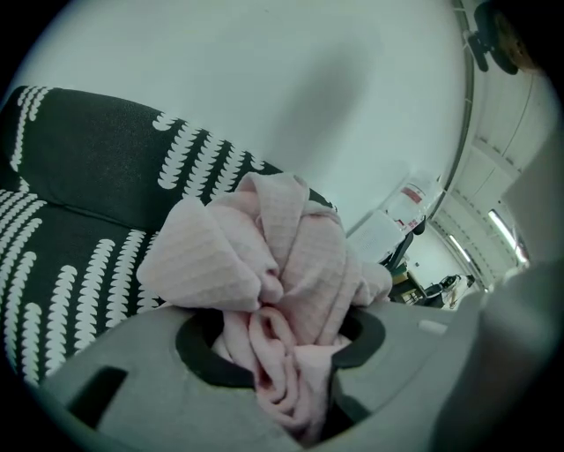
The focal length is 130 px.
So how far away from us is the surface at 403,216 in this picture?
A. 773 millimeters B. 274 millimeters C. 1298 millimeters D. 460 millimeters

A. 773 millimeters

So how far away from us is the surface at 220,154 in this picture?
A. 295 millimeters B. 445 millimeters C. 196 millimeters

A. 295 millimeters

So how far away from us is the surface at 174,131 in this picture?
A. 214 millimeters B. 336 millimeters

A. 214 millimeters

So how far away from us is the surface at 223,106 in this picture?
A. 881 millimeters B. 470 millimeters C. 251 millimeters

C. 251 millimeters

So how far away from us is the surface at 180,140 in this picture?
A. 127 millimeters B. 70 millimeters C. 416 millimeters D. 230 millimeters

D. 230 millimeters

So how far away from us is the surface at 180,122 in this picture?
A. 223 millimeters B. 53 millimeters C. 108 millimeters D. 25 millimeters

A. 223 millimeters

